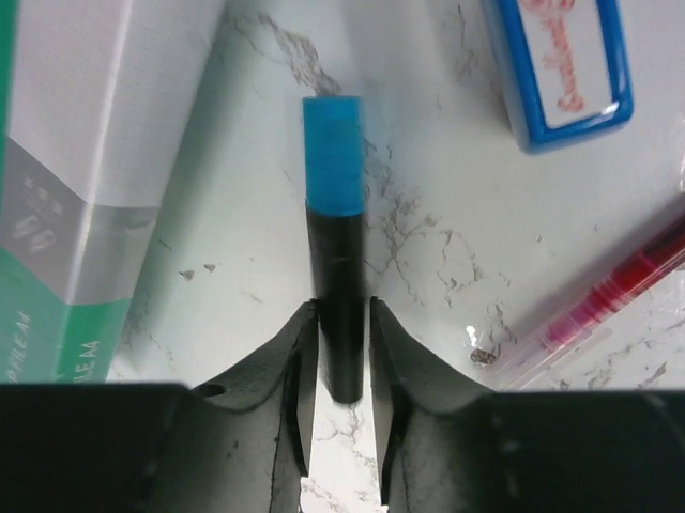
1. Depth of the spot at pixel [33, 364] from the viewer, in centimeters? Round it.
Close to 16 centimeters.
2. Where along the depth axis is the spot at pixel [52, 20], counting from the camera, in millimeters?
Depth: 104 millimeters.
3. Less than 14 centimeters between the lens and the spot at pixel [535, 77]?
yep
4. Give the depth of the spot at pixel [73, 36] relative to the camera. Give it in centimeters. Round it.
Approximately 10 centimeters.
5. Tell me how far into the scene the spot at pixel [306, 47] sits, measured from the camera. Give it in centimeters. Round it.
It's about 13 centimeters away.
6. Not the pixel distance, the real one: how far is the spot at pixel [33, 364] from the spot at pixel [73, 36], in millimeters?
It's about 125 millimeters.
